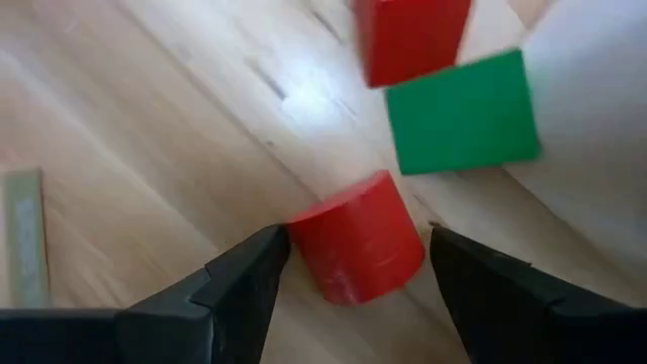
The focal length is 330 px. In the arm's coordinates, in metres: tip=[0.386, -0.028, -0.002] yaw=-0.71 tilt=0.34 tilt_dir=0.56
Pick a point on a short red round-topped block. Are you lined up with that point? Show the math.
Short red round-topped block: pixel (356, 251)
Spot straight below the gripper: (359, 239)
Offset right in the picture ≈ -0.004 m
Offset up in the picture ≈ 0.000 m
Picture right, in the arm's axes = (cos(yaw), sin(yaw)) = (cos(-0.71), sin(-0.71)) = (0.758, -0.652)
Picture up, in the arm's axes = (-sin(yaw), cos(yaw)) = (0.652, 0.758)
Move = offset right × picture right + offset up × picture up = -0.004 × (0.758, -0.652) + 0.000 × (0.652, 0.758) = (-0.003, 0.003) m
New position = tip + move = (0.386, -0.028) + (-0.003, 0.003) = (0.383, -0.025) m
Length of the move = √((-0.003)² + 0.003²) = 0.004 m
Lined up (within 0.02 m)? 0.004 < 0.02, so yes
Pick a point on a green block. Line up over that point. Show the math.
Green block: pixel (460, 111)
Spot straight below the gripper: (359, 239)
Offset right in the picture ≈ 0.026 m
Offset up in the picture ≈ 0.040 m
Picture right, in the arm's axes = (cos(yaw), sin(yaw)) = (cos(-0.71), sin(-0.71)) = (0.758, -0.652)
Picture up, in the arm's axes = (-sin(yaw), cos(yaw)) = (0.652, 0.758)
Move = offset right × picture right + offset up × picture up = 0.026 × (0.758, -0.652) + 0.040 × (0.652, 0.758) = (0.046, 0.013) m
New position = tip + move = (0.386, -0.028) + (0.046, 0.013) = (0.432, -0.015) m
Length of the move = √(0.046² + 0.013²) = 0.048 m
Lined up before moving (within 0.02 m)? 0.048 ≥ 0.02, so no
